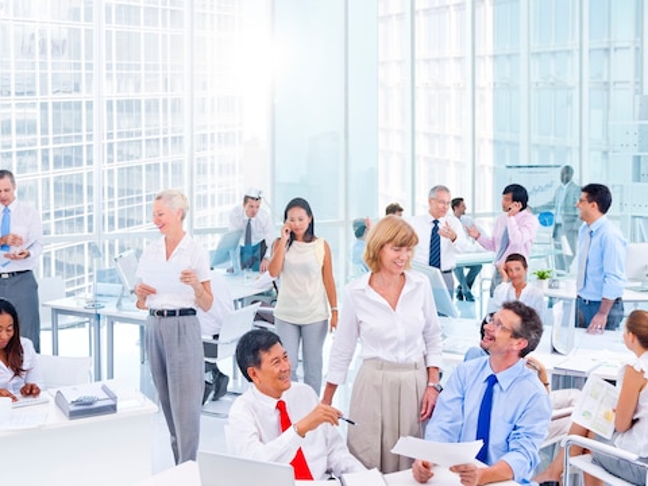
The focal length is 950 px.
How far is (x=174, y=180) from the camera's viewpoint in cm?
1039

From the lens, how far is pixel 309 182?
1047 centimetres

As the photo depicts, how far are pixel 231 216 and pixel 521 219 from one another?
8.43 ft

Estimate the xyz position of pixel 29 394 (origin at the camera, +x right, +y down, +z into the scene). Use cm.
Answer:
(-142, 73, 456)

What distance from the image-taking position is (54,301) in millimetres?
7431

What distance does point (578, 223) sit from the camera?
35.0ft

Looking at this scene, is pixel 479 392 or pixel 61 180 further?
pixel 61 180

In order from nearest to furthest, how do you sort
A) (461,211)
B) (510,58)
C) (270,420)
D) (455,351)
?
(270,420)
(455,351)
(461,211)
(510,58)

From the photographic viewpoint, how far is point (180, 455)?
17.2 ft

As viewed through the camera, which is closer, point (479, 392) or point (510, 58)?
point (479, 392)

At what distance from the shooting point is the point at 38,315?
671 cm

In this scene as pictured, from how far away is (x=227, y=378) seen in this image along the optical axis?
7.14 meters

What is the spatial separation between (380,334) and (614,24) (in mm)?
8790

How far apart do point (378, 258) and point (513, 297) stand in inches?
90.0

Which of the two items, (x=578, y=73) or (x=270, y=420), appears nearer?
(x=270, y=420)

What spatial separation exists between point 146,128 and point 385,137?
287cm

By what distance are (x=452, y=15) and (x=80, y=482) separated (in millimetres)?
8710

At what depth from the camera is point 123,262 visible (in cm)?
736

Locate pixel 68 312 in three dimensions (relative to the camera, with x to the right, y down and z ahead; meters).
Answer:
(-1.95, 0.53, 7.23)

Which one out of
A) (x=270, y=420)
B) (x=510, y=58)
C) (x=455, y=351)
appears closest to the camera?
(x=270, y=420)

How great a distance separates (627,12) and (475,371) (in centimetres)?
890

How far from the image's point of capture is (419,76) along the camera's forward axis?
37.6 ft

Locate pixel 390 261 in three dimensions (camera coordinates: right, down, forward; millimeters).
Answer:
(279, 76, 3969)
